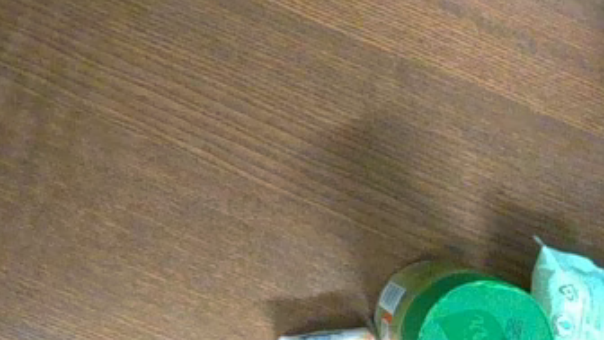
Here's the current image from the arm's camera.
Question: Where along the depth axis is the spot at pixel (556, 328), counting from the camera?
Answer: approximately 319 mm

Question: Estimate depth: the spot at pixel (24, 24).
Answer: approximately 340 mm

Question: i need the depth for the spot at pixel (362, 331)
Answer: approximately 341 mm

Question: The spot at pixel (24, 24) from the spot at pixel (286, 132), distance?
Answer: approximately 172 mm

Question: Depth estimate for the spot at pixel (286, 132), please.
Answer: approximately 355 mm

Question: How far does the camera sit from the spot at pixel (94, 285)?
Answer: approximately 337 mm

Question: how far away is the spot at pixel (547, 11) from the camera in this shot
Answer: approximately 377 mm

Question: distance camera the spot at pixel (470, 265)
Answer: approximately 363 mm

